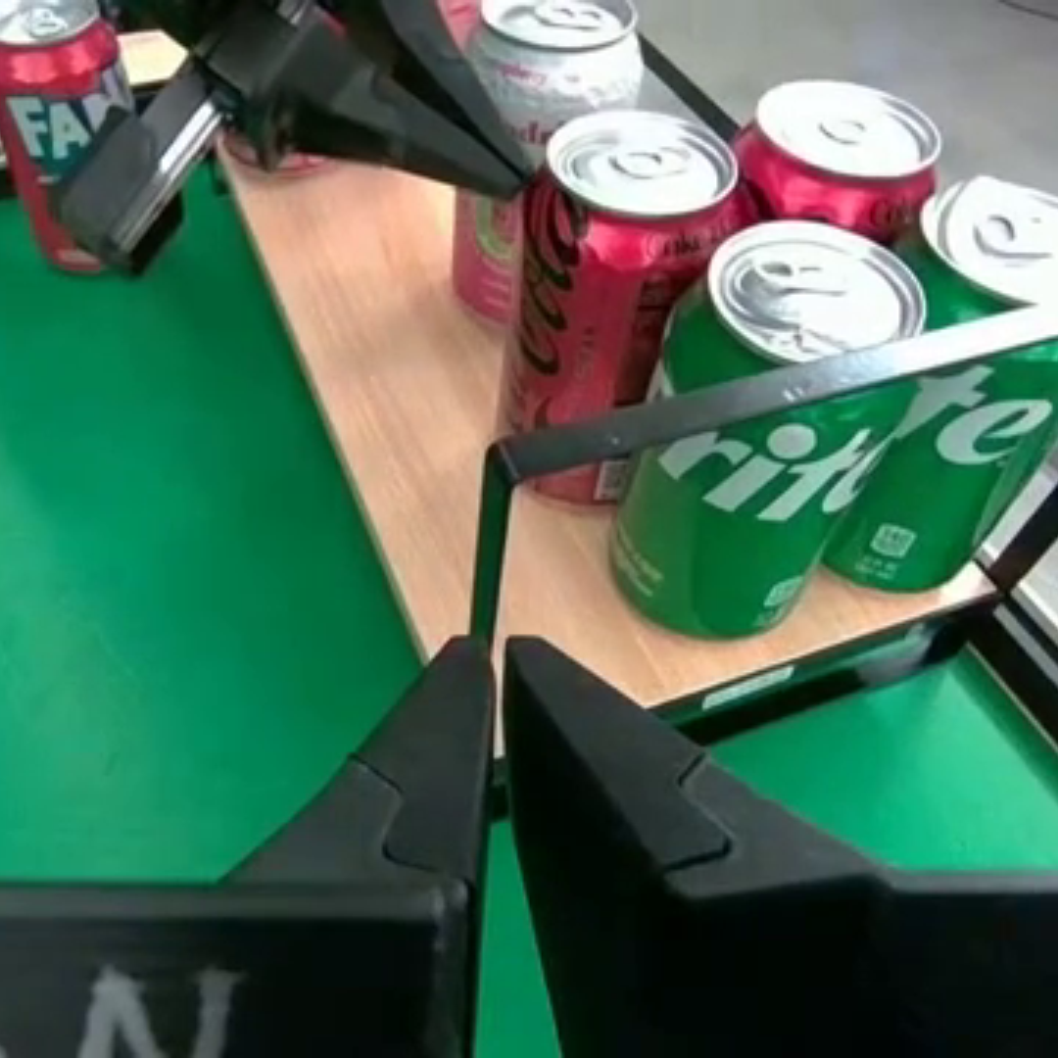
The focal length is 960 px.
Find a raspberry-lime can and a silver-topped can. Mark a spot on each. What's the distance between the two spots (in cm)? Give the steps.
Raspberry-lime can: pixel (836, 145), depth ≈ 27.8 cm
Silver-topped can: pixel (556, 60), depth ≈ 31.7 cm
Difference across the image ≈ 8.8 cm
Depth difference = 31.7 − 27.8 = 3.9 cm
Distance = √(difference across the image² + depth difference²) = √(8.8² + 3.9²) = 9.6 cm
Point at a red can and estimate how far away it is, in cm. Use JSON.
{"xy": [636, 207], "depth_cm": 25.5}
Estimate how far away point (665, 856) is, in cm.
6.1
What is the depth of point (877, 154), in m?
0.274
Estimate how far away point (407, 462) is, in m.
0.360
